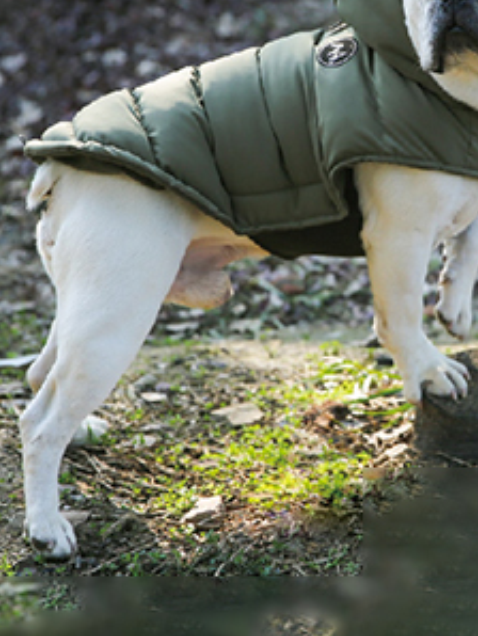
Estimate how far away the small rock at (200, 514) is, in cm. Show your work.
Endpoints: (183, 515), (223, 515)
True span ≈ 12.7 cm
Apparent span = 223 - 183 = 40 px
Focal length ≈ 1120 px
Depth = focal length · true span / apparent span = 1120 · 12.7 / 40 = 355.6 cm
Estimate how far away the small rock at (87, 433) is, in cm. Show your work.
Endpoints: (98, 416), (78, 446)
True span ≈ 12.6 cm
Apparent span = √((98 - 78)² + (446 - 416)²) = 36 px
Depth = focal length · true span / apparent span = 1120 · 12.6 / 36 = 392.0 cm
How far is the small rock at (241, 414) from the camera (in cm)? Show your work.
Endpoints: (215, 417), (262, 410)
True span ≈ 17.6 cm
Apparent span = √((262 - 215)² + (417 - 410)²) = 48 px
Depth = focal length · true span / apparent span = 1120 · 17.6 / 48 = 410.7 cm
